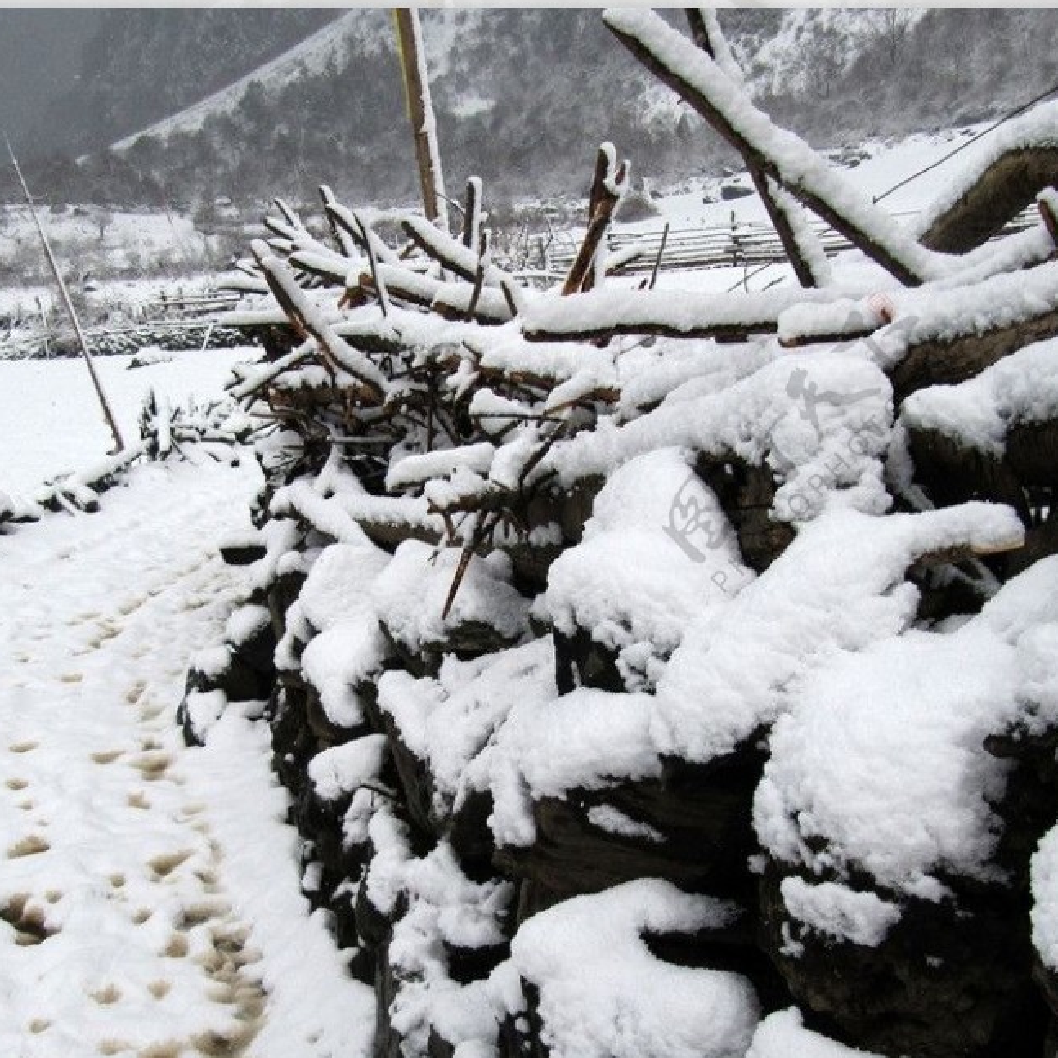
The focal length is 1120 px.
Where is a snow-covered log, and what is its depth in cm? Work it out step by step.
Location: (771, 144)
Edges: (609, 10), (923, 277)
Apparent size = sqrt((923 - 609)^2 + (277 - 10)^2) = 412 px
Actual size: about 97.8 cm
Depth = focal length * actual size / apparent size = 1120 * 97.8 / 412 = 265.9 cm
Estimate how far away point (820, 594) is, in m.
2.255
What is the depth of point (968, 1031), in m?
1.940
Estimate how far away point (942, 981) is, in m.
1.928
